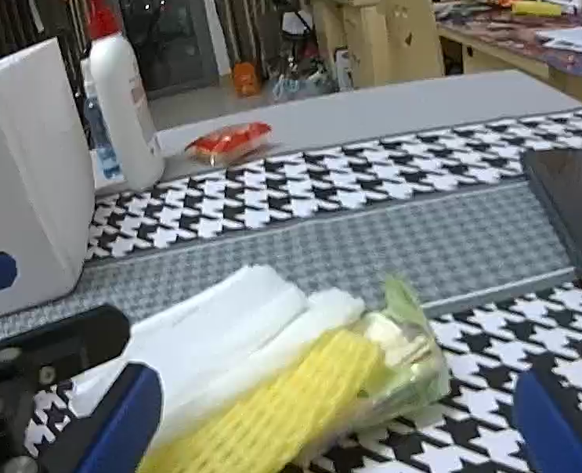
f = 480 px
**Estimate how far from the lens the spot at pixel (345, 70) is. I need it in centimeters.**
It's 254.7 cm away.

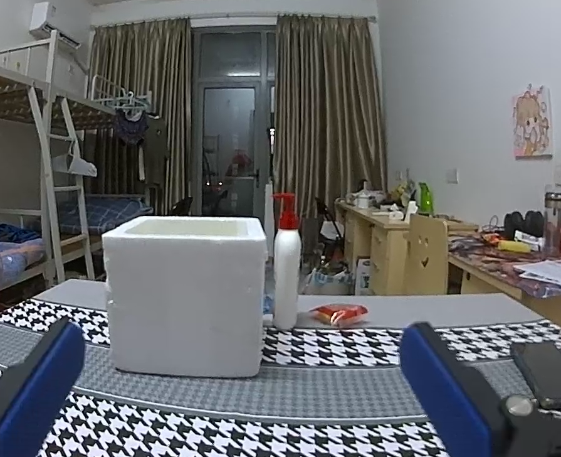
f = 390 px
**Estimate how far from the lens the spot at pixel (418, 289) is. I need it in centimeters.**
It's 142.1 cm away.

